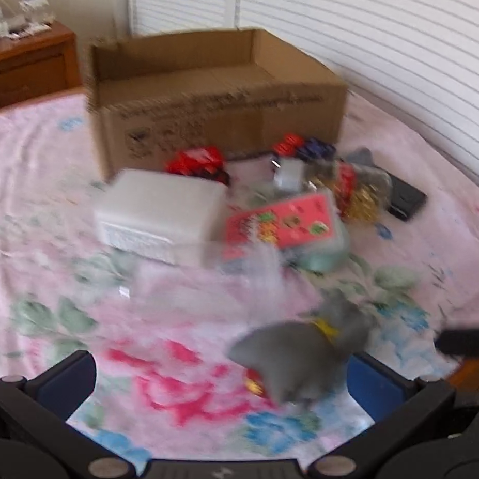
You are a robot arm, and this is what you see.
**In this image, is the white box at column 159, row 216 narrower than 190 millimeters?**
Yes

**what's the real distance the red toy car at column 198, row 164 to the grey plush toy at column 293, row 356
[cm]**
19.0 centimeters

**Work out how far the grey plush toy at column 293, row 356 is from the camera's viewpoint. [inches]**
7.2 inches

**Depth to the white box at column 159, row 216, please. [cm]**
25.4 centimeters

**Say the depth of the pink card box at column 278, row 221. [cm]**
27.1 centimeters

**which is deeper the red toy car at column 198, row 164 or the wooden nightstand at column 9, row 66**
The wooden nightstand

